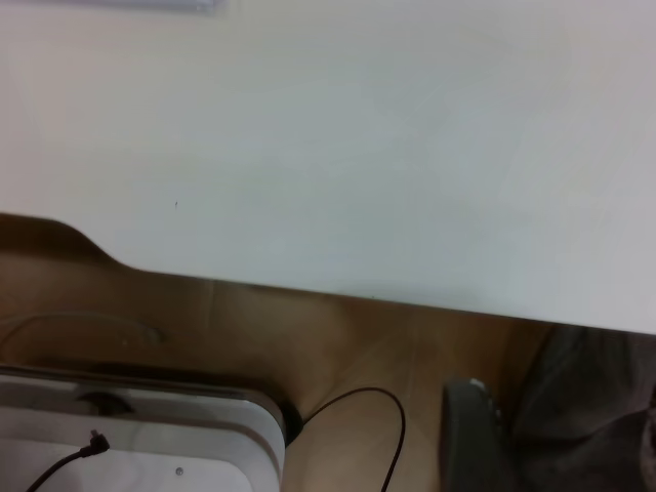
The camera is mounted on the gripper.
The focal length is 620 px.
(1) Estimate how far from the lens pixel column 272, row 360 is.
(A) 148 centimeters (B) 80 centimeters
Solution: B
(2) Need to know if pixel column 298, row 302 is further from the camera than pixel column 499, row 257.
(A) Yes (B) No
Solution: A
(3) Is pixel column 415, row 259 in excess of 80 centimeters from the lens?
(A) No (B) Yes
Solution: A
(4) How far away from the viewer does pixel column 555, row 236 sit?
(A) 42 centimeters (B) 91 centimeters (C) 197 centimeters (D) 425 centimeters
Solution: A
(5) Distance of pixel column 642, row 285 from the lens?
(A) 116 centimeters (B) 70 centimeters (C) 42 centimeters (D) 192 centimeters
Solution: C
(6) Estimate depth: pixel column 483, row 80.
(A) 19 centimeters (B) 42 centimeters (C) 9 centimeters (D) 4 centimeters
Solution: B
